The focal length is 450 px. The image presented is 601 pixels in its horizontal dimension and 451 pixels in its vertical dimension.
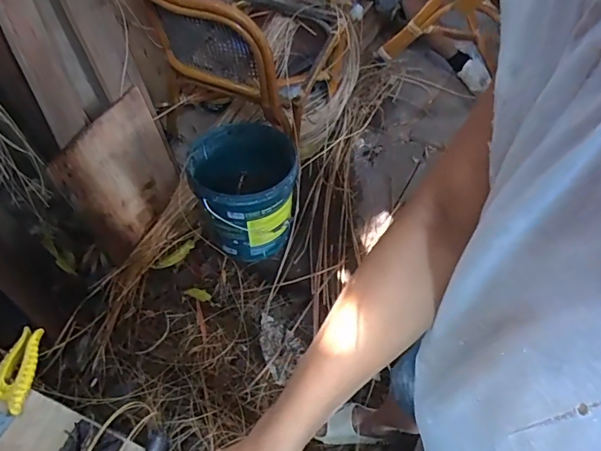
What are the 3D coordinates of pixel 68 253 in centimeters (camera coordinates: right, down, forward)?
(-77.7, 9.3, 143.9)

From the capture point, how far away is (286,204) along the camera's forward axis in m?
1.238

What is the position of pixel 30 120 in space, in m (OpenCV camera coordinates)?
(-0.719, -0.279, 1.138)

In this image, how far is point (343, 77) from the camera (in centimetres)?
167.5

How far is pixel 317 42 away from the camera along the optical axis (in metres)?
1.643

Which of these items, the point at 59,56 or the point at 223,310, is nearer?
the point at 59,56

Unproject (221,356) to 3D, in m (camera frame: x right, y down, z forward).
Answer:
(-0.235, 0.383, 1.295)

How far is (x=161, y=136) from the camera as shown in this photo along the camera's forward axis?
4.806ft

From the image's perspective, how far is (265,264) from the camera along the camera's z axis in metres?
1.452

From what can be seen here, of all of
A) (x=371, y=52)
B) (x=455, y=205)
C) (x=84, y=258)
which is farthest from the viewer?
(x=371, y=52)

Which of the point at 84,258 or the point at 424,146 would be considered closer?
the point at 84,258

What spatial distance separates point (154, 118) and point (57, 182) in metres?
0.382

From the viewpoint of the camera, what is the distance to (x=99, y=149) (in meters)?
1.269

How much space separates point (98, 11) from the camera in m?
1.159

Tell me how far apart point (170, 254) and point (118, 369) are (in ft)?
1.323

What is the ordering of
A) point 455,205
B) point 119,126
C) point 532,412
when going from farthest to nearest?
point 119,126
point 455,205
point 532,412

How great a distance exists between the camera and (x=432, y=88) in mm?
1834

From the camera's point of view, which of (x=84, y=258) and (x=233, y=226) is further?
(x=84, y=258)

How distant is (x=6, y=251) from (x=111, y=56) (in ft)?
2.083

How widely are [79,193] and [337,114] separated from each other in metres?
0.941

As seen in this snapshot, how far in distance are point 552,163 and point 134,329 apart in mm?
1313

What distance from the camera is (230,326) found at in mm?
1367

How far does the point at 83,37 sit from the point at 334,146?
851 millimetres
